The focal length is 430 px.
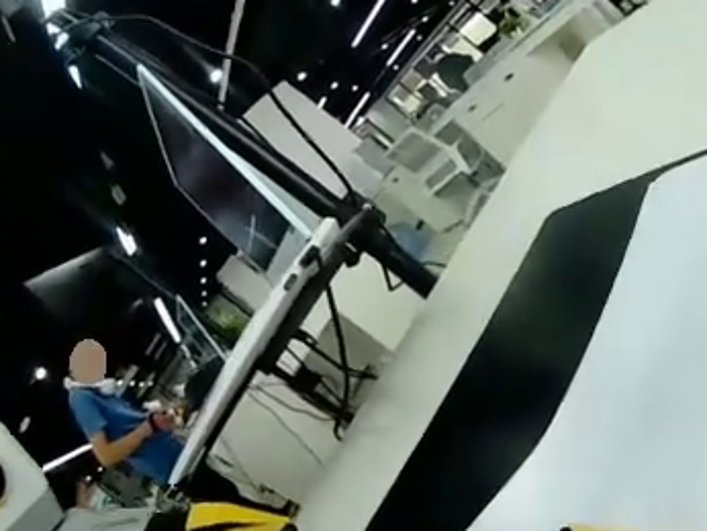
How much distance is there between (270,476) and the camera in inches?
62.74

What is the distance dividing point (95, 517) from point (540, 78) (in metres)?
2.597

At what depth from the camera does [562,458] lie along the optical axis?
14.6 cm

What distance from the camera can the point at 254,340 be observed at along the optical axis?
0.340 metres

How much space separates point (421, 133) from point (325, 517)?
9.911 ft

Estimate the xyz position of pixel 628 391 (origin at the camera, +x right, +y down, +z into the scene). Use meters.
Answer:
(0.107, 0.046, 0.139)

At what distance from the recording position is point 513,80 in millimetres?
2215

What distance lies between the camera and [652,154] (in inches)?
9.75

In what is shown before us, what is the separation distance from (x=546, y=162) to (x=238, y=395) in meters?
0.392

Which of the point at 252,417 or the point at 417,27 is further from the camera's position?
the point at 417,27

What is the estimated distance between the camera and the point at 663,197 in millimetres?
204

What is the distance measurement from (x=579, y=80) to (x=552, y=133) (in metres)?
0.201

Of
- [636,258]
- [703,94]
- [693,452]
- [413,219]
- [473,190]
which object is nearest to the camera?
[693,452]

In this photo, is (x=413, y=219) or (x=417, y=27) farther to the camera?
(x=417, y=27)

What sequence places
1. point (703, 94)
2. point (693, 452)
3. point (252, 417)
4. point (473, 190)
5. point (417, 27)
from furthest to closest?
1. point (417, 27)
2. point (473, 190)
3. point (252, 417)
4. point (703, 94)
5. point (693, 452)

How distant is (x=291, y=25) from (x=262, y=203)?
15.372 ft

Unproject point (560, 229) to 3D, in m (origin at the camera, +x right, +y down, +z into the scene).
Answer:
(0.152, -0.031, 0.297)

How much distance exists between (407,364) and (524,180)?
0.250 metres

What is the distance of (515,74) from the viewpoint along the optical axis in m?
2.182

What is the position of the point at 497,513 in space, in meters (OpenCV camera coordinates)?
(0.059, 0.104, 0.153)

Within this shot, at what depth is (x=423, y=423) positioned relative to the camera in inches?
10.72

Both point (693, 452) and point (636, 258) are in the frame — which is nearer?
point (693, 452)

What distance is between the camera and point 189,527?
0.492ft
